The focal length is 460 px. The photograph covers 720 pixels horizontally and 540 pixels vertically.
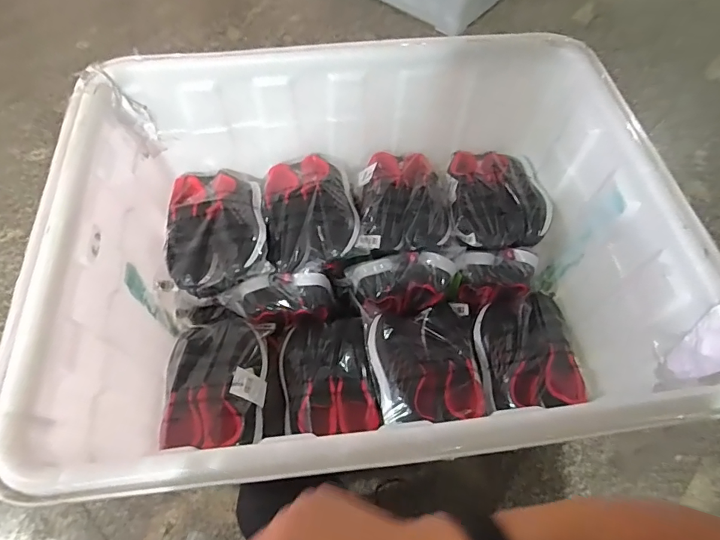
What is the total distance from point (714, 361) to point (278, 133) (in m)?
0.861

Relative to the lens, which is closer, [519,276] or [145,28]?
[519,276]

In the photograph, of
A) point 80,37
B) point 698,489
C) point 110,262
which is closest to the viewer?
point 110,262

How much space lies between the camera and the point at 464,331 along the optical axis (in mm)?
960

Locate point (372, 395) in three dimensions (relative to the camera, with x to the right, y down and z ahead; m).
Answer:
(0.024, 0.234, 0.849)

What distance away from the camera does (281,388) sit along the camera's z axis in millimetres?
902

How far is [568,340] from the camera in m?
0.914

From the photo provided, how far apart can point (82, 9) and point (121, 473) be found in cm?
223.1

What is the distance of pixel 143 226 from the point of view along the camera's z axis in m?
0.889

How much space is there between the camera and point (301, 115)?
3.140 feet

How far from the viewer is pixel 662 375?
0.691 m

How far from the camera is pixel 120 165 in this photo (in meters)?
0.849

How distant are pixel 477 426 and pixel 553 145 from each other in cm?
66.8

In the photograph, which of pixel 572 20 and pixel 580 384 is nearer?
pixel 580 384

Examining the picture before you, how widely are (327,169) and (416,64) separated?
0.281m

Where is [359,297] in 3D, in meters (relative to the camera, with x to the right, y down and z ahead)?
(-0.001, 0.060, 0.976)

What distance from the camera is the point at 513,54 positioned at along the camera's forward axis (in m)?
0.885

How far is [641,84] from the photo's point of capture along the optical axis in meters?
1.755

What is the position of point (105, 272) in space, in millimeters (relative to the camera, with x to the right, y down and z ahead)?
(-410, 4, 744)

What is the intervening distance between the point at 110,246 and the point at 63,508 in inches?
28.51

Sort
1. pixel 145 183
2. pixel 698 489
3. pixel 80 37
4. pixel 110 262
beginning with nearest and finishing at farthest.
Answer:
pixel 110 262
pixel 145 183
pixel 698 489
pixel 80 37

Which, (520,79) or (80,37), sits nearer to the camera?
(520,79)

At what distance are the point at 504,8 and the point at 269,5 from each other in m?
1.058
